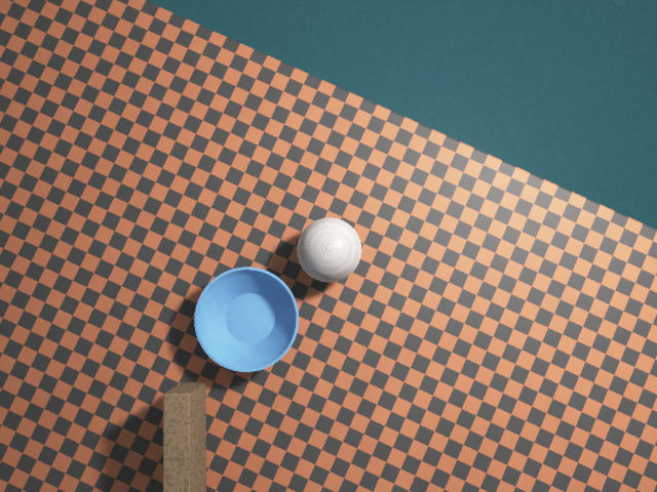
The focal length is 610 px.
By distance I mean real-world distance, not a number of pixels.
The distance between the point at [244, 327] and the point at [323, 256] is 12 cm.
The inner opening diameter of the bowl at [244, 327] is 10 cm.
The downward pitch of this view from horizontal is 85°.
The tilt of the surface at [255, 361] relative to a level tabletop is 54°.
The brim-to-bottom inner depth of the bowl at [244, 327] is 3 cm.
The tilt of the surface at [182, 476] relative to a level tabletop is 0°.
